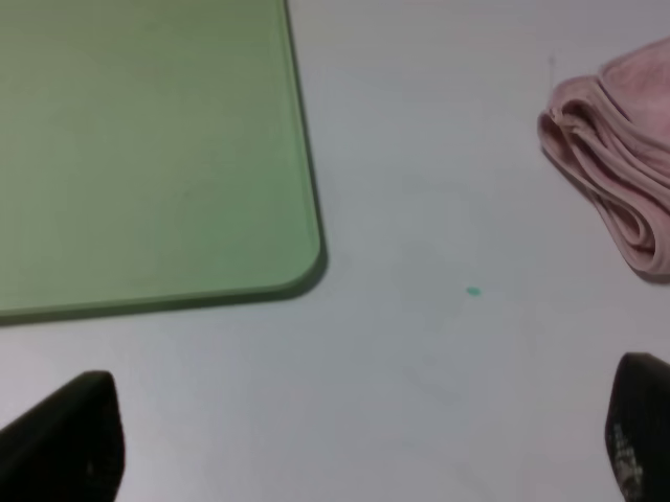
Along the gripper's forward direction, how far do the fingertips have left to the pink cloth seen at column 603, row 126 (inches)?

About 13.0 in.

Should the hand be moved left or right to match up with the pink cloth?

Right.

